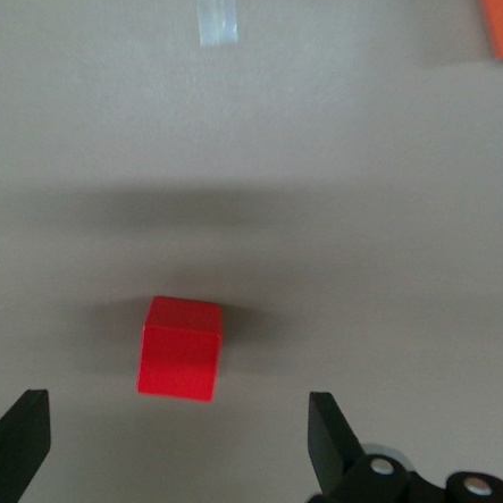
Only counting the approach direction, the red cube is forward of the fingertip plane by 11.1 cm.
